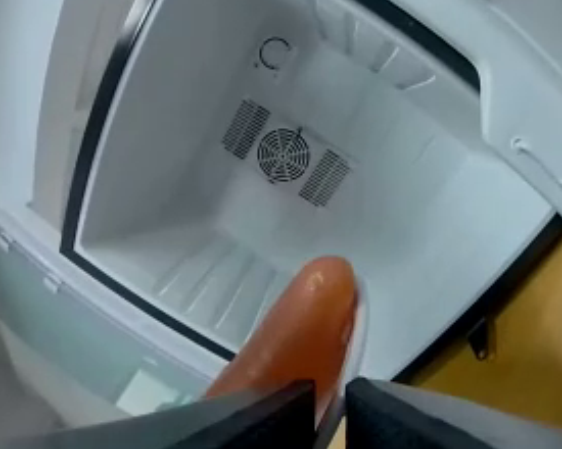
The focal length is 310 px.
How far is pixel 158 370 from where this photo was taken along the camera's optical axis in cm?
135.2

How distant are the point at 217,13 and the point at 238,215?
30.8 centimetres

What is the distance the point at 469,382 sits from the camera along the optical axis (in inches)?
10.48

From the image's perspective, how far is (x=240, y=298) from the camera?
42.8 centimetres

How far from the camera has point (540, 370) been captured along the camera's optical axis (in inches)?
7.72

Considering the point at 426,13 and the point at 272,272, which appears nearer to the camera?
the point at 426,13

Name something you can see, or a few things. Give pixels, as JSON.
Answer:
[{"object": "sausage", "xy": [293, 321]}]

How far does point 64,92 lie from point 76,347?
1.237 m

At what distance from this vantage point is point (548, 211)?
0.726 ft

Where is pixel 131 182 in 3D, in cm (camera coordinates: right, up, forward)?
(-18.9, 5.2, 38.0)

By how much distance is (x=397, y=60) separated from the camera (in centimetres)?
25.2

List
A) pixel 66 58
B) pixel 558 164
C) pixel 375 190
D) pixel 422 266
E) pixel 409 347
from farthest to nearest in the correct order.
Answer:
pixel 66 58 > pixel 375 190 > pixel 422 266 > pixel 409 347 > pixel 558 164

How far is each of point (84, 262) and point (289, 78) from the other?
0.367m

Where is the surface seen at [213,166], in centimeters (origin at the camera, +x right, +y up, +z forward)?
(-11.1, 9.4, 50.2)

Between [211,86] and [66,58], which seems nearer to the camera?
[211,86]

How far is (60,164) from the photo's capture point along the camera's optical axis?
1458mm

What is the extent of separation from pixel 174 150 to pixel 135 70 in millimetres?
176

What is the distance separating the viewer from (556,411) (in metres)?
0.161
